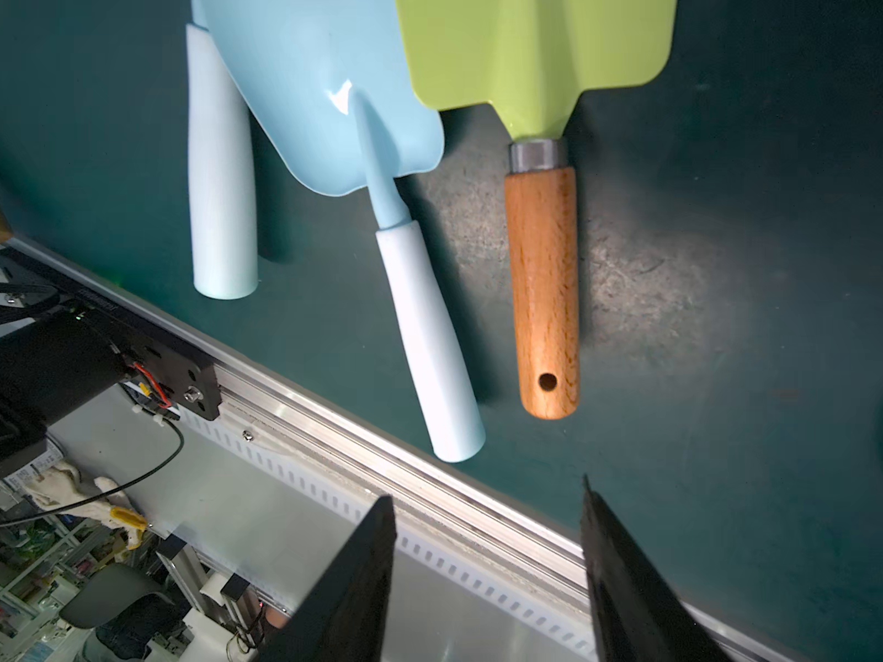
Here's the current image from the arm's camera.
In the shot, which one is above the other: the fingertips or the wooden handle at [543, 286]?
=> The wooden handle at [543, 286].
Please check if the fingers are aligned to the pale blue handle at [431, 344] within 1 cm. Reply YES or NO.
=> NO.
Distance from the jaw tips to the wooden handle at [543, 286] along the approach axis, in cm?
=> Approx. 4.8 cm.
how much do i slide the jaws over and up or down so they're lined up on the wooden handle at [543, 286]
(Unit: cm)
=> 1.5 cm to the right, 4.2 cm up.
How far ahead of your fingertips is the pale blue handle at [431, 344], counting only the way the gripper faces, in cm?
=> Approx. 6.9 cm.
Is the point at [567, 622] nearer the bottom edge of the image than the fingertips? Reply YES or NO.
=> YES.
